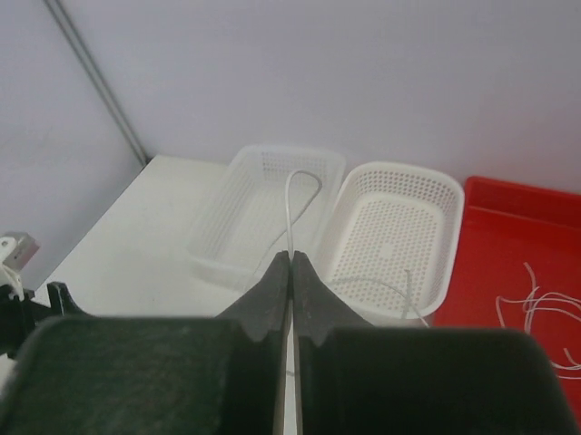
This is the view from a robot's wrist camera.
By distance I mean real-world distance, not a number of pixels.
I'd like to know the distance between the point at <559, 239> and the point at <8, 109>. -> 116.0 centimetres.
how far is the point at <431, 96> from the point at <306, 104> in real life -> 25.2 centimetres.
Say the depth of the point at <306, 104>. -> 75.7 centimetres.
